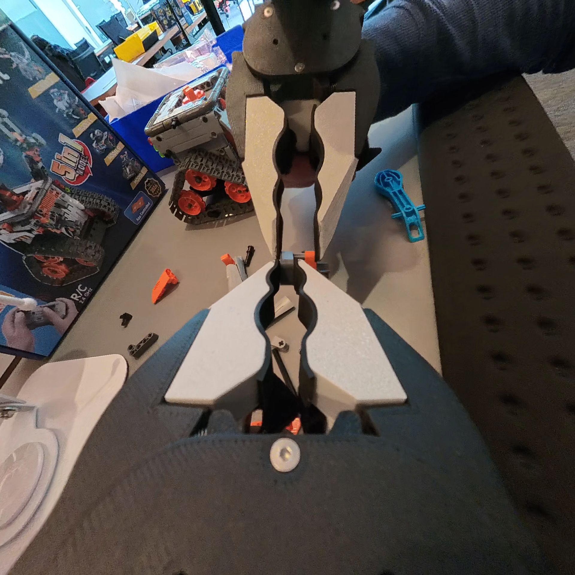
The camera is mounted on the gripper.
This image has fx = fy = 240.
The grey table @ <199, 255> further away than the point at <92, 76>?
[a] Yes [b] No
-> [b]
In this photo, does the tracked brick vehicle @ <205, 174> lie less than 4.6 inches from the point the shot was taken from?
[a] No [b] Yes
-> [a]
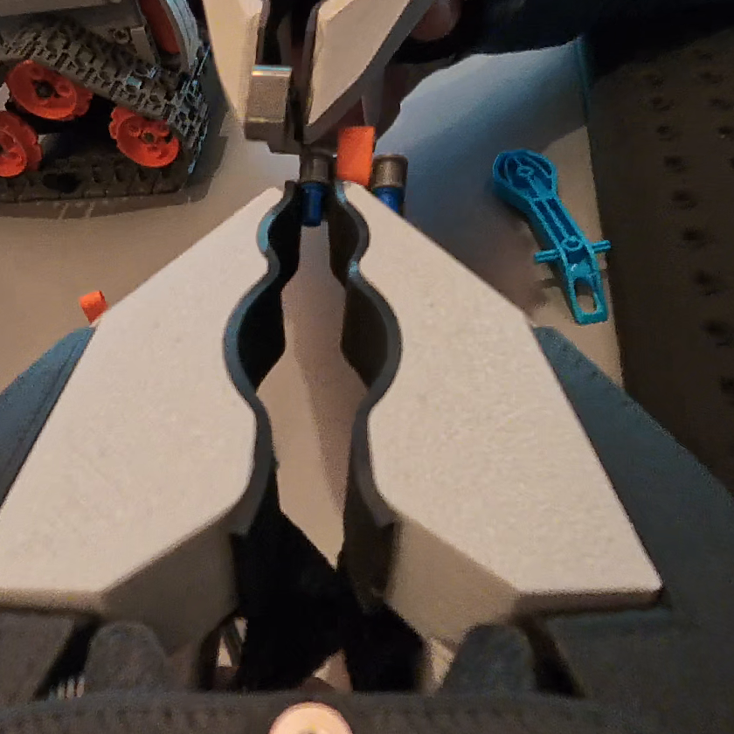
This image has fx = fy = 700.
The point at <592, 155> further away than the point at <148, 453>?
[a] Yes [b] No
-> [a]
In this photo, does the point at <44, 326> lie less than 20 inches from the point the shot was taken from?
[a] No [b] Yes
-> [b]
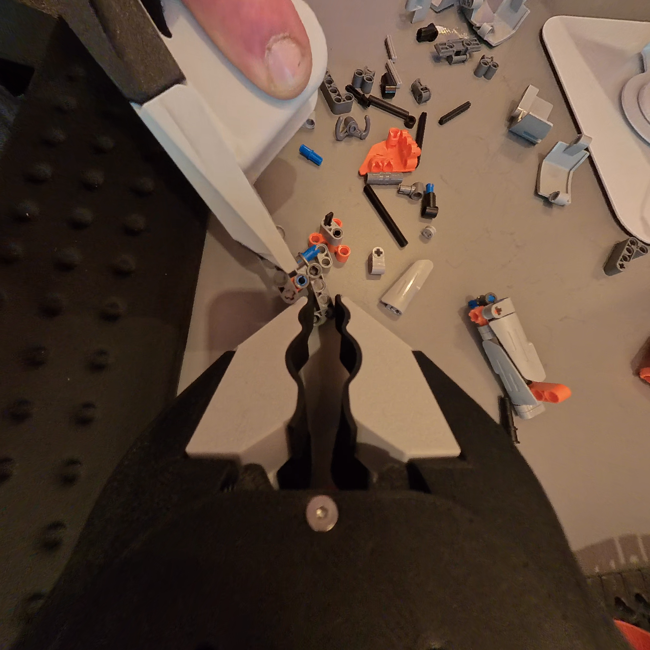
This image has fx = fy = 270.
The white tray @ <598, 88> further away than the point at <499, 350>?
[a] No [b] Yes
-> [b]
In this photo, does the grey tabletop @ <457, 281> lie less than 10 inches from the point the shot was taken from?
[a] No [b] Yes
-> [b]
